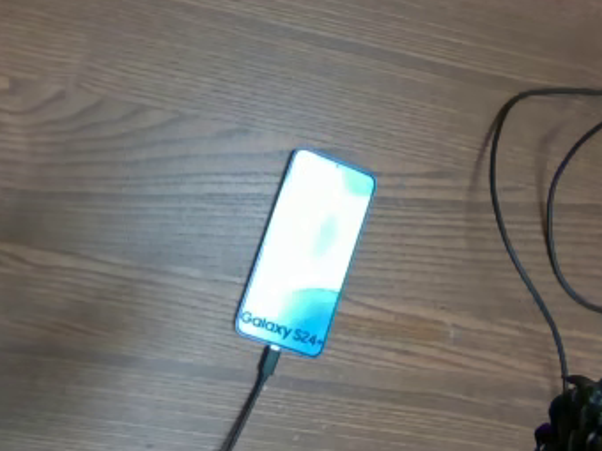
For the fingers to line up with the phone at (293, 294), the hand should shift 4 centimeters to the right.
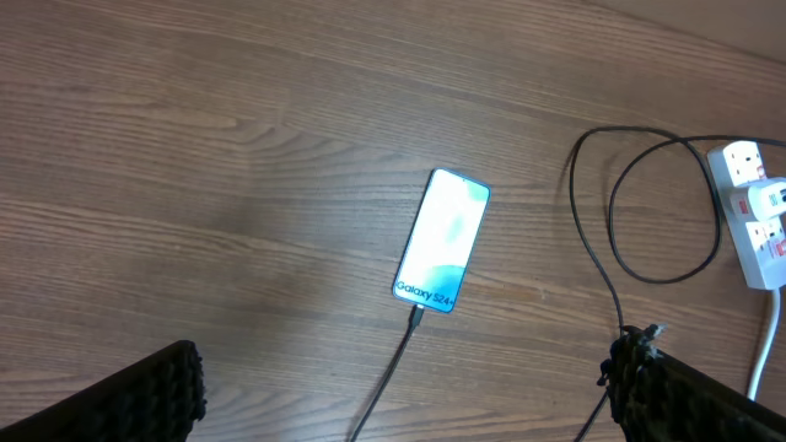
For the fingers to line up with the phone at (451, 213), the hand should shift 7 centimeters to the right.
